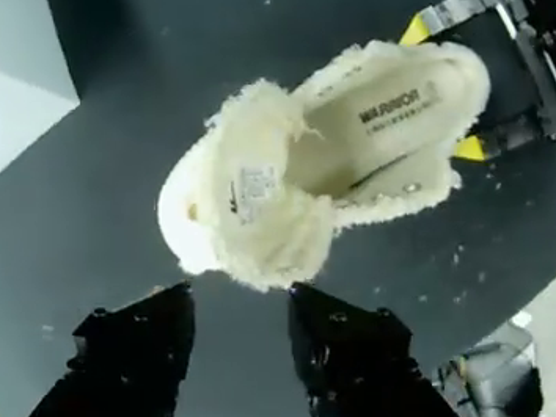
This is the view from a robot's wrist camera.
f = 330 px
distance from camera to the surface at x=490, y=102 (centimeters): 24.7
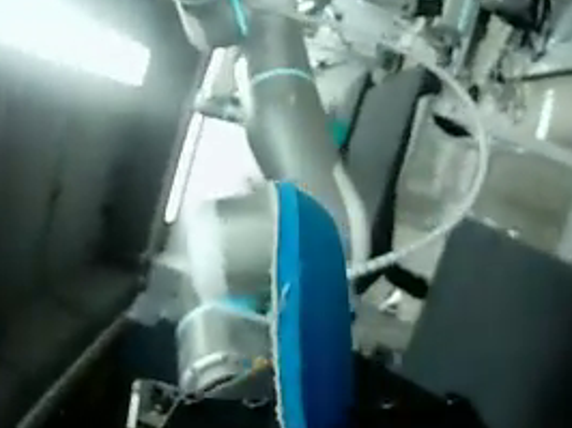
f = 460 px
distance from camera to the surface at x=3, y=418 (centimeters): 303.4
